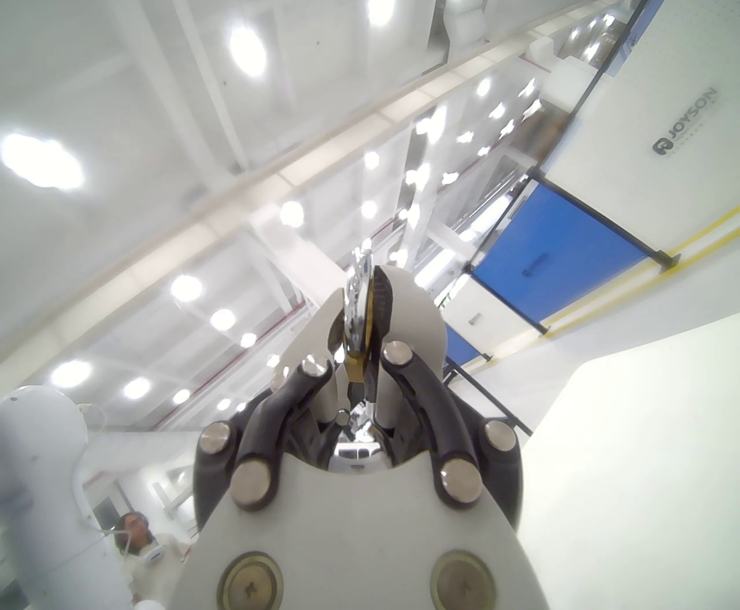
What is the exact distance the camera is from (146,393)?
4.767 metres

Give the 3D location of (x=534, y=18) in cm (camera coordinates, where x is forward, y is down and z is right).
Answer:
(517.1, -561.8, 341.0)

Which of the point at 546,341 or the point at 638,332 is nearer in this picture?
the point at 638,332

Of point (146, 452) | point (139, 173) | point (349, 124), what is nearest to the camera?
point (139, 173)

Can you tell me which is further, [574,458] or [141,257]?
[141,257]

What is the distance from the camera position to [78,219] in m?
2.712

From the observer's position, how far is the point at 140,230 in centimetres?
328.0

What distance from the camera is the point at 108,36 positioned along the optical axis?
2.051 meters

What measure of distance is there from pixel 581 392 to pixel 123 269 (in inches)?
167.00

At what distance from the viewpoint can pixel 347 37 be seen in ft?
11.127

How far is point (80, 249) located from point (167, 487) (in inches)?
198.65

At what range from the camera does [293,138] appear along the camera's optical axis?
3896mm

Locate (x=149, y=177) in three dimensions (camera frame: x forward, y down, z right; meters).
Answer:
(3.008, -1.308, -2.451)

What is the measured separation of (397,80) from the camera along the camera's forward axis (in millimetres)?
4350

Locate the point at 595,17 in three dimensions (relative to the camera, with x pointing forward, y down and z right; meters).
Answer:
(5.058, -5.720, 4.733)

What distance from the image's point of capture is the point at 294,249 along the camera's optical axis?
3.771m

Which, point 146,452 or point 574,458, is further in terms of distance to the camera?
point 146,452

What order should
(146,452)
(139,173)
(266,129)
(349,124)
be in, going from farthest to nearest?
(146,452) → (349,124) → (266,129) → (139,173)

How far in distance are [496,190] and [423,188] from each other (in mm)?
2470

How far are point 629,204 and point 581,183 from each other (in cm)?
33.7

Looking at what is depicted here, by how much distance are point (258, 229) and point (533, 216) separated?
3.221m

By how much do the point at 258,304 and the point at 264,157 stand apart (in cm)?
273.2

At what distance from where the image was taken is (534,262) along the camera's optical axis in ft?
8.885
